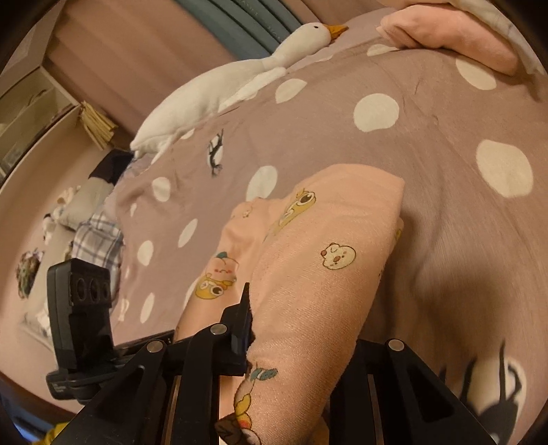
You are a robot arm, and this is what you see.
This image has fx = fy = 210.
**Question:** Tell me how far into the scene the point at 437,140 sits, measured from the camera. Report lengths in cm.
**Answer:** Approx. 15.2 cm.

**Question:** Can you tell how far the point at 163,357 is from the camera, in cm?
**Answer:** Approx. 5.8 cm.

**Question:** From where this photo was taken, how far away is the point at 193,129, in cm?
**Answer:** Approx. 48.7 cm.

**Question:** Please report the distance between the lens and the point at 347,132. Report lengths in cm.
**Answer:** Approx. 23.4 cm.

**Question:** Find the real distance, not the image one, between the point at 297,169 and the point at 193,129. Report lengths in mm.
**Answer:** Approx. 369 mm.

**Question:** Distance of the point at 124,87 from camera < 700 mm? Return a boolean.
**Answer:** False

